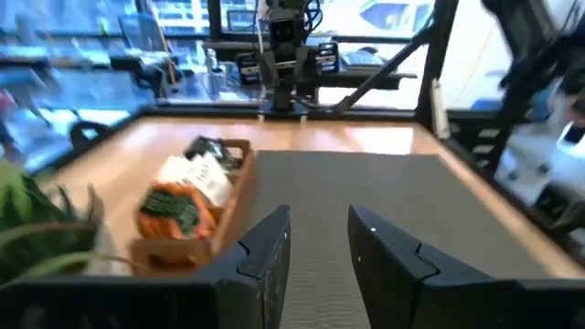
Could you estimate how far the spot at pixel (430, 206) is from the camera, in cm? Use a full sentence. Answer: The spot at pixel (430, 206) has a depth from the camera of 42.7 centimetres.
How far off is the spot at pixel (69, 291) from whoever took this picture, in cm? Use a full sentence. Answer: Measured from the camera, the spot at pixel (69, 291) is 3.5 centimetres away.
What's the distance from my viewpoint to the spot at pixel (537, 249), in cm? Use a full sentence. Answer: The camera sees the spot at pixel (537, 249) at a depth of 34.9 centimetres.
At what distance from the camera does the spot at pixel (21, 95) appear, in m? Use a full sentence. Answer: The spot at pixel (21, 95) sits 2.964 metres from the camera.
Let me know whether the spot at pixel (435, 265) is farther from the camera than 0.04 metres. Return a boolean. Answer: true
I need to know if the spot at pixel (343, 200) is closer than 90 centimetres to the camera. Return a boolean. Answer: true
